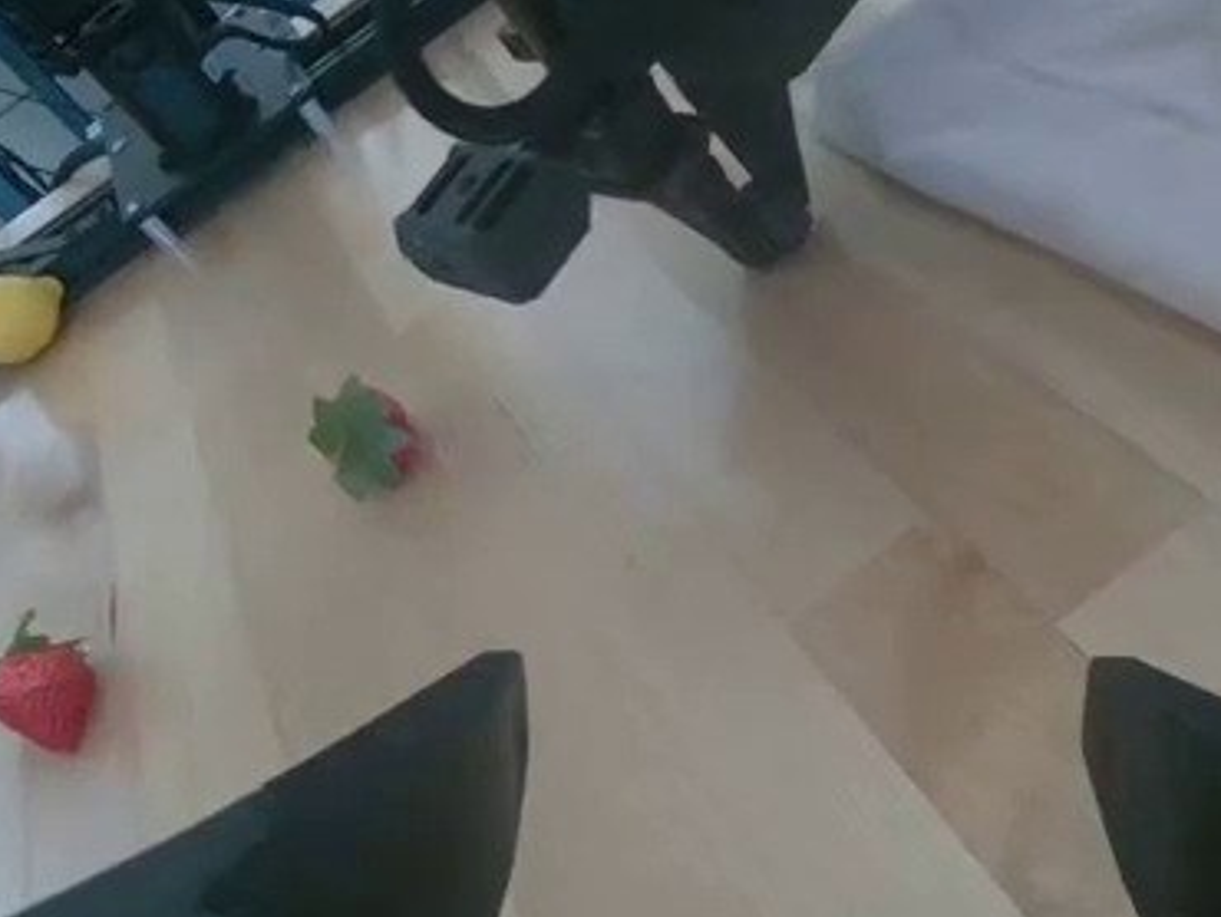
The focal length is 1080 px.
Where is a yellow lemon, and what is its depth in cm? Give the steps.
Pixel: (4, 321)
Endpoints: (6, 275), (6, 364)
Apparent size = 364 - 275 = 89 px
Actual size ≈ 4.7 cm
Depth = focal length · actual size / apparent size = 1080 · 4.7 / 89 = 57.0 cm
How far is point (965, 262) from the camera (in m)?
0.329
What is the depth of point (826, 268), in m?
0.354
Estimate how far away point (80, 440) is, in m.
0.504
